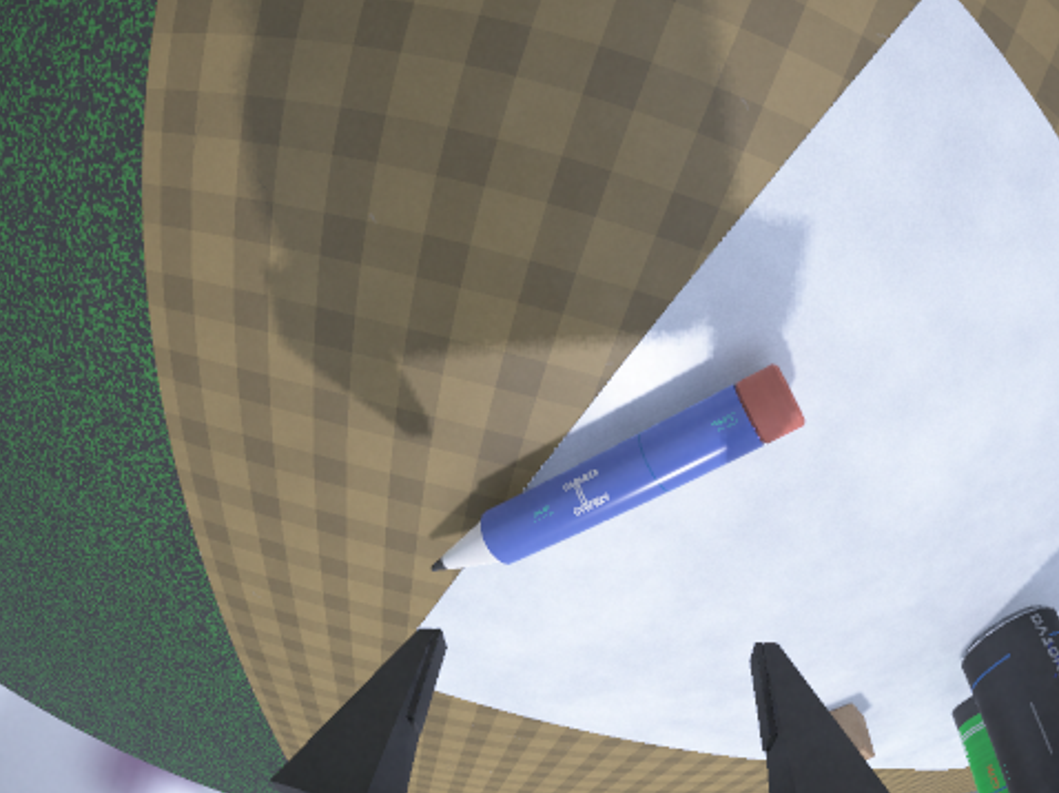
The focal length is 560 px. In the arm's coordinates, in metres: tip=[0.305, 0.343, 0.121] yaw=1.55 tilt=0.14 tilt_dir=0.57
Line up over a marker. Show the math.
Marker: at (634, 470)
Where the gripper would land: (593, 501)
Error right in the picture ≈ 0.011 m
Error up in the picture ≈ 0.026 m
Picture right, in the arm's axes = (cos(yaw), sin(yaw)) = (cos(1.55), sin(1.55)) = (0.021, 1.000)
Picture up, in the arm's axes = (-sin(yaw), cos(yaw)) = (-1.000, 0.021)
Move = error right · picture right + error up · picture up = 0.011 · (0.021, 1.000) + 0.026 · (-1.000, 0.021) = (-0.026, 0.012) m
Goal = tip + move = (0.305, 0.343) + (-0.026, 0.012) = (0.279, 0.355) m
Length of the move = √((-0.026)² + 0.012²) = 0.029 m
Lined up before moving (within 0.02 m)? 0.029 ≥ 0.02, so no
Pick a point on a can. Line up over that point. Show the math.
Can: at (1044, 723)
Where the gripper would land: (593, 501)
Error right in the picture ≈ 0.215 m
Error up in the picture ≈ -0.106 m
Picture right, in the arm's axes = (cos(yaw), sin(yaw)) = (cos(1.55), sin(1.55)) = (0.021, 1.000)
Picture up, in the arm's axes = (-sin(yaw), cos(yaw)) = (-1.000, 0.021)
Move = error right · picture right + error up · picture up = 0.215 · (0.021, 1.000) + (-0.106) · (-1.000, 0.021) = (0.111, 0.213) m
Goal = tip + move = (0.305, 0.343) + (0.111, 0.213) = (0.416, 0.556) m
Length of the move = √(0.111² + 0.213²) = 0.240 m
Lined up before moving (within 0.02 m)? 0.240 ≥ 0.02, so no
